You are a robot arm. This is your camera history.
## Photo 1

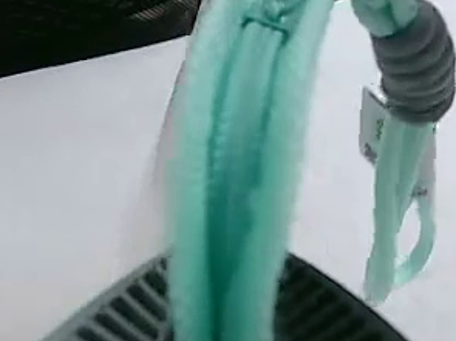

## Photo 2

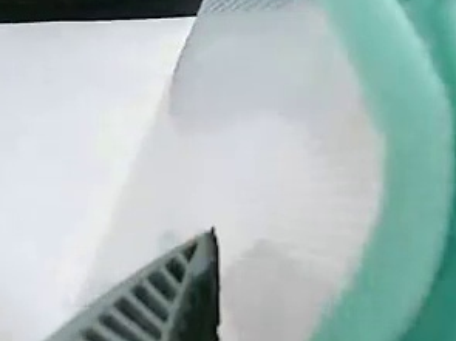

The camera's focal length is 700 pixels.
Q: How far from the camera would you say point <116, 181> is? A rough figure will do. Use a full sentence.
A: Seen from the camera, point <116, 181> lies at a depth of 359 millimeters.
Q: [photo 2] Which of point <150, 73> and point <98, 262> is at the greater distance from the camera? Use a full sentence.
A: Of point <150, 73> and point <98, 262>, the more distant from the viewpoint is point <150, 73>.
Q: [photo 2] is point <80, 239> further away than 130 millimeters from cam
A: yes
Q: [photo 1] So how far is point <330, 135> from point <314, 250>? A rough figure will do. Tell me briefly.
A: Straight-line distance, point <330, 135> to point <314, 250>: 90 millimeters.
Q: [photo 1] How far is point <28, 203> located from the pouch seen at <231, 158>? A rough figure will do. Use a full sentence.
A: distance from point <28, 203> to the pouch seen at <231, 158> is roughly 291 millimeters
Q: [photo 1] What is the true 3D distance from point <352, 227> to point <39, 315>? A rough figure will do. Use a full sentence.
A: Taking depth into account, point <352, 227> and point <39, 315> are 149 millimeters apart.
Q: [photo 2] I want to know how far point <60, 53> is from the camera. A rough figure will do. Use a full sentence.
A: The z-distance from the camera to point <60, 53> is 451 millimeters.
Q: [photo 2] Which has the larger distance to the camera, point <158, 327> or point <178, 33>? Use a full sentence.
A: As for point <158, 327> and point <178, 33>, the farther away is point <178, 33>.
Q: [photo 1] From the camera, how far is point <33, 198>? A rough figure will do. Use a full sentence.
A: The z-distance from the camera to point <33, 198> is 378 millimeters.
